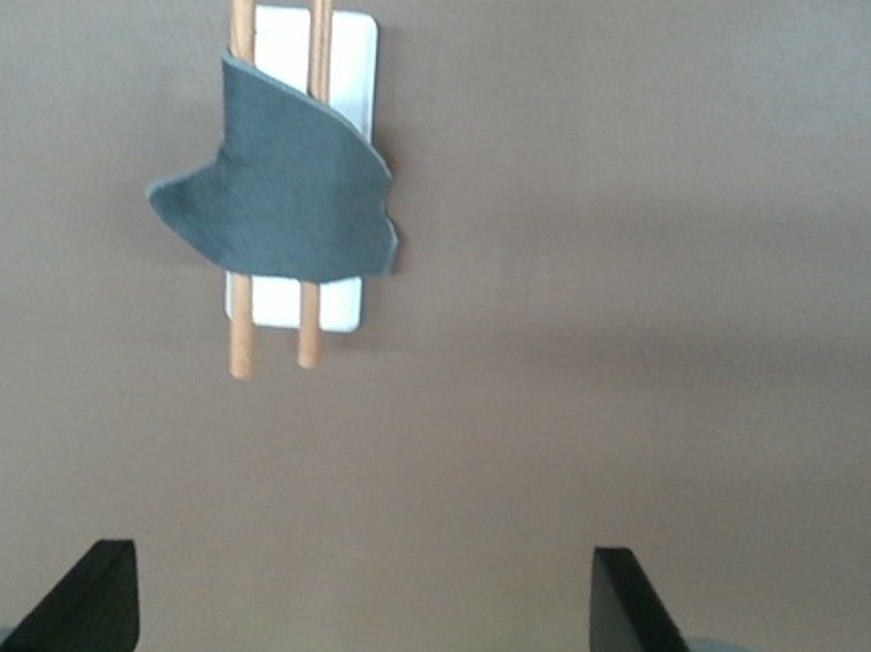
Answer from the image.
Q: Please state the horizontal and vertical adjustment that aligns the gripper's axis with the towel at (279, 185). (in centimeters) A rough figure will do.
A: 7cm left and 10cm up.
Q: how far away is the towel at (279, 185) from the camera in this shot
(in centimeters) A rough figure will do.
A: 47cm.
